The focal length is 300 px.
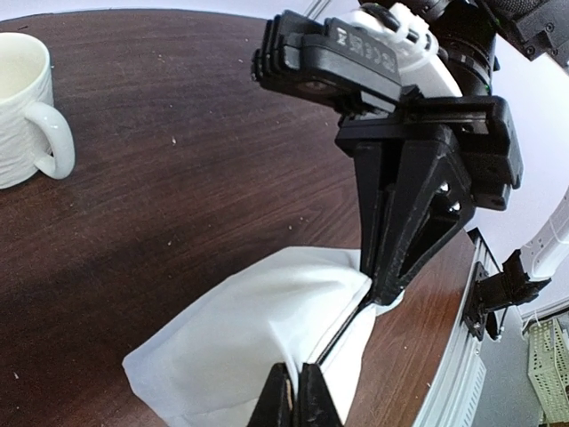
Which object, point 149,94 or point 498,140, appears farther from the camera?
point 149,94

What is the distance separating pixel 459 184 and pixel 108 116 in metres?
0.30

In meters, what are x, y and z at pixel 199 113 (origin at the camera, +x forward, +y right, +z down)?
(0.320, -0.107, -0.126)

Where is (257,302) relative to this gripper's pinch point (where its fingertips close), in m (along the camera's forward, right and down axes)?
(0.027, -0.015, -0.020)

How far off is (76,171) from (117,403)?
0.613 feet

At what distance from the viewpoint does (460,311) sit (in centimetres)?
44.3

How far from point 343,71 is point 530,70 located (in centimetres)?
67.6

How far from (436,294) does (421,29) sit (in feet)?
1.38

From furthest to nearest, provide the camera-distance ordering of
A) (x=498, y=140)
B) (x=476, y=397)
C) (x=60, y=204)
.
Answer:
(x=476, y=397) → (x=60, y=204) → (x=498, y=140)

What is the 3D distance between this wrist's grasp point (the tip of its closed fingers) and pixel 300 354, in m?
0.008

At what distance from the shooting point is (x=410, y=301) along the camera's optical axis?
377 mm

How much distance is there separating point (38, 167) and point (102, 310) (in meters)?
0.12

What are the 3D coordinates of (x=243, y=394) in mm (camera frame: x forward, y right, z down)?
(106, -20, 69)

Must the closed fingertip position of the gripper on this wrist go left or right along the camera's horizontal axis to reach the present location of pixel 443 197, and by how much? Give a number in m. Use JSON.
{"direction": "right", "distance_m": 0.074}

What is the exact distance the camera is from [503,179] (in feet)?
0.41

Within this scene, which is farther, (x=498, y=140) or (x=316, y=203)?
(x=316, y=203)

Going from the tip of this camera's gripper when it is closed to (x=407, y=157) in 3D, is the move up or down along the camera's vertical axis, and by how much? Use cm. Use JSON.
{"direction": "up", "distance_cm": 8.3}

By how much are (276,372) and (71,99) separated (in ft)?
1.03

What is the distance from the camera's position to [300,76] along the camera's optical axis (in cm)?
8.9

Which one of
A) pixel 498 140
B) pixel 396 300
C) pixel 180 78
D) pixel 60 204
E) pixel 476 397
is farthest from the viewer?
pixel 476 397

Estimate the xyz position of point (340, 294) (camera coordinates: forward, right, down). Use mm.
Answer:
(125, 21, 31)

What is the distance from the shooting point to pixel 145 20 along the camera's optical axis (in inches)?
13.62

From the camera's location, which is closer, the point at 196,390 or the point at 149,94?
the point at 196,390

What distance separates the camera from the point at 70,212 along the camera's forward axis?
193 mm

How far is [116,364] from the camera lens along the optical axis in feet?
0.55

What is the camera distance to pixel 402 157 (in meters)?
0.13

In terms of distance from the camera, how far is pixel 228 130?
334 millimetres
